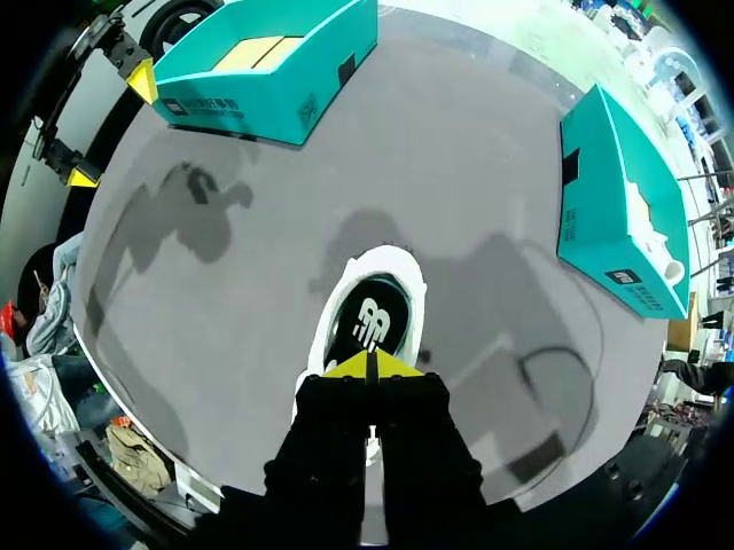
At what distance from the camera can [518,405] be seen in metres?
0.257

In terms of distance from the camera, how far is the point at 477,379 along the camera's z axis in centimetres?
26.3

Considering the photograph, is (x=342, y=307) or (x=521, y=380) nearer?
(x=342, y=307)

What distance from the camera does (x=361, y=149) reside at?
0.301m

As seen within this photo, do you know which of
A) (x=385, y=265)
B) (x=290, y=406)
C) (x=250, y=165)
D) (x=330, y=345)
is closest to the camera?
(x=385, y=265)

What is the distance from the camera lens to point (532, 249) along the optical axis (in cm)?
28.4

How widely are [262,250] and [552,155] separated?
48.0 cm

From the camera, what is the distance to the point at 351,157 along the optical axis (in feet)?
0.982

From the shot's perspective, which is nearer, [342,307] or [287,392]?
[342,307]

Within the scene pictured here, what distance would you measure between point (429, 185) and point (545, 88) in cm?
42.3

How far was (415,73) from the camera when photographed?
323mm

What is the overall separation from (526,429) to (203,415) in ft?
1.632

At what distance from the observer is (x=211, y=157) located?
30.4cm

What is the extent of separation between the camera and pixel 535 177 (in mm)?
297

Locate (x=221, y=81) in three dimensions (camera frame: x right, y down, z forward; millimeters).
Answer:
(-175, -211, 181)

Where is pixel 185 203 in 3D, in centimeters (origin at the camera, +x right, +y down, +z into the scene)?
(-29.7, -9.6, 29.4)

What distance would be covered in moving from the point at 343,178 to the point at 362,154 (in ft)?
0.145

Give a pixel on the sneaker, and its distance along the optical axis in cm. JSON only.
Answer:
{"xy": [368, 315], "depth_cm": 20.4}
